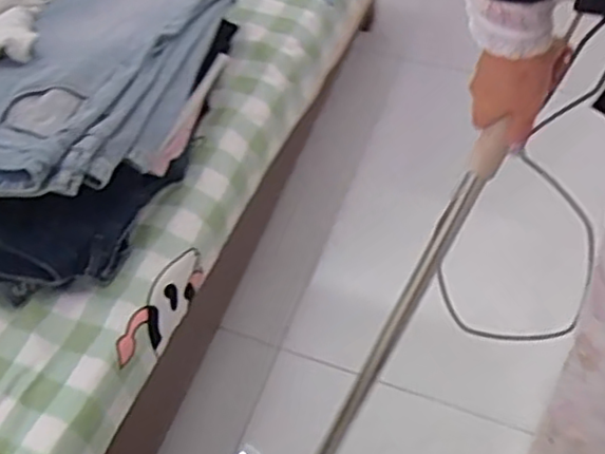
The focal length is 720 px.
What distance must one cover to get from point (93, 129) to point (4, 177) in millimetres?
114

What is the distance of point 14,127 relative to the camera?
81.9cm

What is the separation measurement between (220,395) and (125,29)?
0.61 m

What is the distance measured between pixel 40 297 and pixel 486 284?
2.185ft

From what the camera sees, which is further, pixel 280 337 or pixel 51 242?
pixel 280 337

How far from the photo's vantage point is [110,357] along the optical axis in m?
0.81

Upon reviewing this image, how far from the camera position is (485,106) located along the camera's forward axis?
2.019ft

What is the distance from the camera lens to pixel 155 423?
1.15 metres

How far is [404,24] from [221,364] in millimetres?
1029

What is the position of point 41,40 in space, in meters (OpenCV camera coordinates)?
(-0.345, -0.247, 0.919)

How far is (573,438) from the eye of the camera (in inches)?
29.48

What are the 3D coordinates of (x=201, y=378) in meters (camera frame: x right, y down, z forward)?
(-0.172, 0.254, 1.205)

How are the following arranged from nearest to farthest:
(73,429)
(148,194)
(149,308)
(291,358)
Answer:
(73,429)
(149,308)
(148,194)
(291,358)

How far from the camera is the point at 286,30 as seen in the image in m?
1.21

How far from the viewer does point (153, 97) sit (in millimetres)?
885

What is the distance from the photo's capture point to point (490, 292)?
1145 millimetres

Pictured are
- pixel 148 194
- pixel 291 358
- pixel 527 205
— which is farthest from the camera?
pixel 291 358

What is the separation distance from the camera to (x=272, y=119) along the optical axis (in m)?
1.10

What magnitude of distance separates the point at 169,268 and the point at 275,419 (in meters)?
0.42

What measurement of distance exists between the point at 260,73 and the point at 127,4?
227 mm

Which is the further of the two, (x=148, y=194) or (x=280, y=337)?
(x=280, y=337)

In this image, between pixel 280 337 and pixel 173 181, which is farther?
pixel 280 337

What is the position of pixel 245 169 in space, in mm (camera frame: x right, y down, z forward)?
(-84, -84, 1040)
